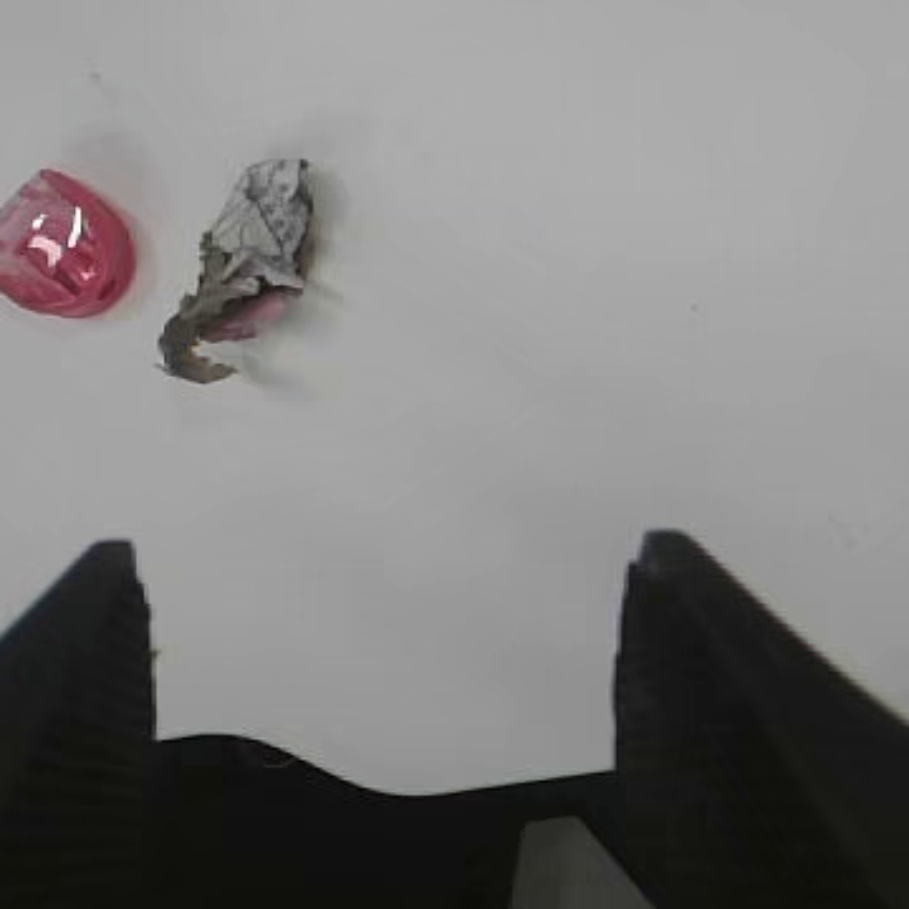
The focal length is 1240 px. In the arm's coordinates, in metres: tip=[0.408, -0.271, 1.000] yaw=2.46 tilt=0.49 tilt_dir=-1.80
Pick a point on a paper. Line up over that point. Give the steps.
Paper: at (251, 253)
Spot straight below the gripper: (545, 412)
Gap right in the image ≈ -0.079 m
Gap up in the image ≈ 0.044 m
Image right, in the arm's axes = (cos(yaw), sin(yaw)) = (cos(2.46), sin(2.46)) = (-0.777, 0.630)
Image up, in the arm's axes = (-sin(yaw), cos(yaw)) = (-0.630, -0.777)
Move = gap right · image right + gap up · image up = -0.079 · (-0.777, 0.630) + 0.044 · (-0.630, -0.777) = (0.034, -0.084) m
Target = tip + move = (0.408, -0.271) + (0.034, -0.084) = (0.442, -0.355) m
Length of the move = √(0.034² + (-0.084)²) = 0.091 m
Lined up before moving (within 0.02 m)? 0.091 ≥ 0.02, so no
